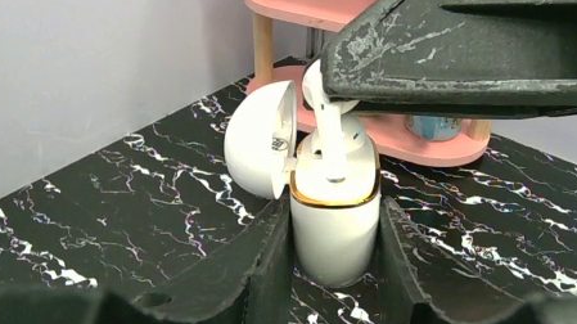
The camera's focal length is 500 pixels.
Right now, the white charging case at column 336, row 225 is 3.2 centimeters from the gripper tips.
